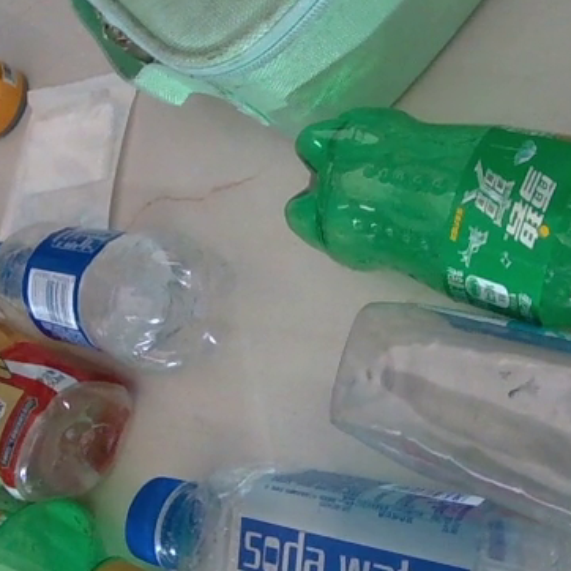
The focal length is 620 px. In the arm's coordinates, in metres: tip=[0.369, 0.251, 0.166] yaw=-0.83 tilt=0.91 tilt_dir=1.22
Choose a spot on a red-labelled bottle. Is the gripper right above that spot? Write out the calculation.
Red-labelled bottle: at (24, 401)
Where the gripper would land: (473, 440)
Error right in the image ≈ -0.194 m
Error up in the image ≈ 0.013 m
Image right, in the arm's axes = (cos(yaw), sin(yaw)) = (cos(-0.83), sin(-0.83)) = (0.675, -0.738)
Image up, in the arm's axes = (-sin(yaw), cos(yaw)) = (0.738, 0.675)
Move = error right × image right + error up × image up = -0.194 × (0.675, -0.738) + 0.013 × (0.738, 0.675) = (-0.121, 0.152) m
Goal = tip + move = (0.369, 0.251) + (-0.121, 0.152) = (0.248, 0.403) m
Length of the move = √((-0.121)² + 0.152²) = 0.194 m
Lined up (within 0.02 m)? 0.194 ≥ 0.02, so no
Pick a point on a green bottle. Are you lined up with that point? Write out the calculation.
Green bottle: at (529, 227)
Where the gripper would land: (473, 440)
Error right in the image ≈ 0.022 m
Error up in the image ≈ 0.057 m
Image right, in the arm's axes = (cos(yaw), sin(yaw)) = (cos(-0.83), sin(-0.83)) = (0.675, -0.738)
Image up, in the arm's axes = (-sin(yaw), cos(yaw)) = (0.738, 0.675)
Move = error right × image right + error up × image up = 0.022 × (0.675, -0.738) + 0.057 × (0.738, 0.675) = (0.057, 0.022) m
Goal = tip + move = (0.369, 0.251) + (0.057, 0.022) = (0.426, 0.273) m
Length of the move = √(0.057² + 0.022²) = 0.061 m
Lined up (within 0.02 m)? 0.061 ≥ 0.02, so no
